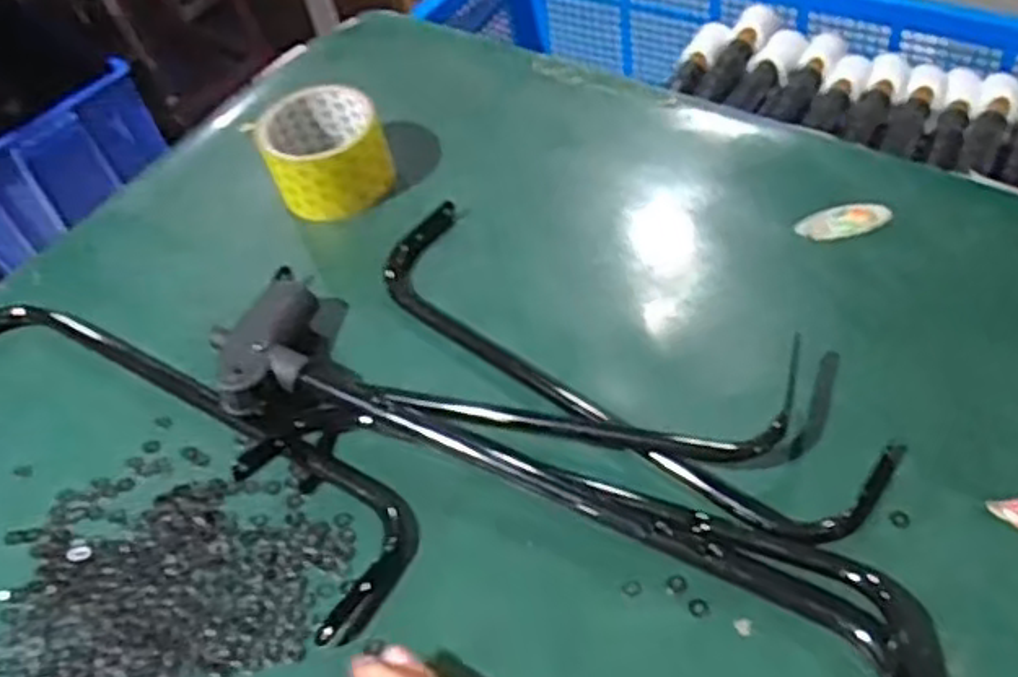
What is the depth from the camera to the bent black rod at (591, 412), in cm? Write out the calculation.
Edges: (389, 252), (872, 513)
Physical size across the view ≈ 34.5 cm
Size in the image = √((872 - 389)² + (513 - 252)²) = 549 px
Focal length ≈ 930 px
Depth = focal length · physical size / size in the image = 930 · 34.5 / 549 = 58.4 cm
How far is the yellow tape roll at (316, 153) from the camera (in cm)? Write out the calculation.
Edges: (300, 89), (356, 215)
Physical size across the view ≈ 10.3 cm
Size in the image = √((356 - 300)² + (215 - 89)²) = 138 px
Depth = focal length · physical size / size in the image = 930 · 10.3 / 138 = 69.4 cm
